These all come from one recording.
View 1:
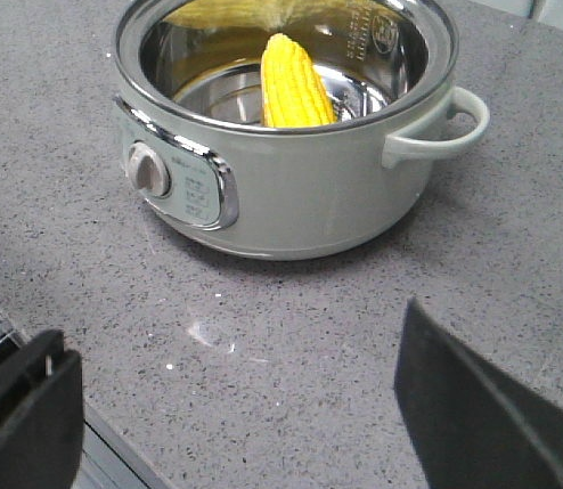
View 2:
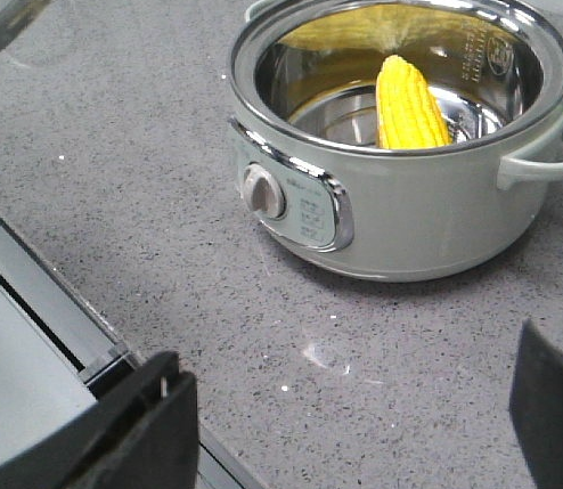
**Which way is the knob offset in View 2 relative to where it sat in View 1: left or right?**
Right.

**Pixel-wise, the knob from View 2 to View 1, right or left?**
Left.

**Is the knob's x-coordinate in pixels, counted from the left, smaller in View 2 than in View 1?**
No.

